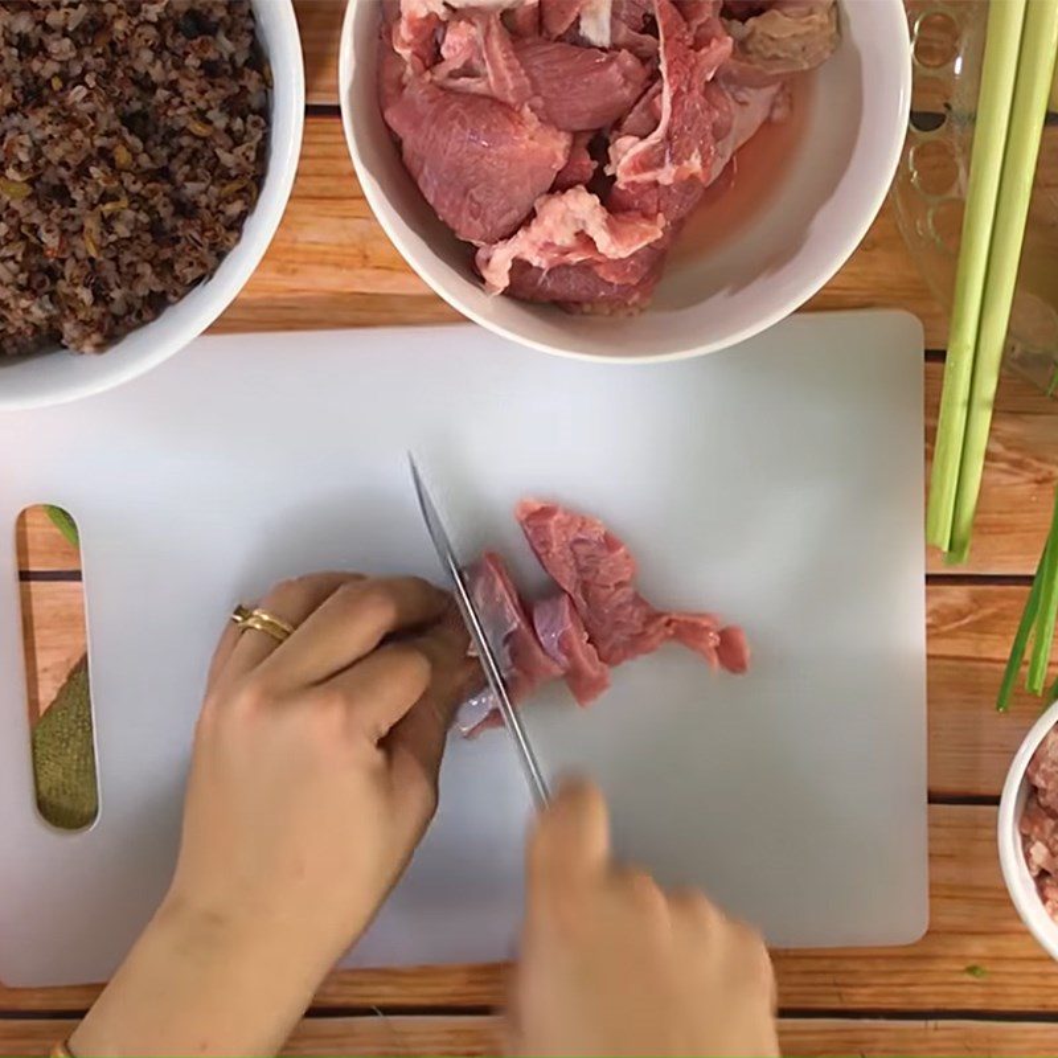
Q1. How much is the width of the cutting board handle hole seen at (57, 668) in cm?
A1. 2.1 centimeters

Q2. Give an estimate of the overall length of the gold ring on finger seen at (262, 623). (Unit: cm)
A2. 2.1 centimeters

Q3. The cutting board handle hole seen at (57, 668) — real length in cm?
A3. 11.3 centimeters

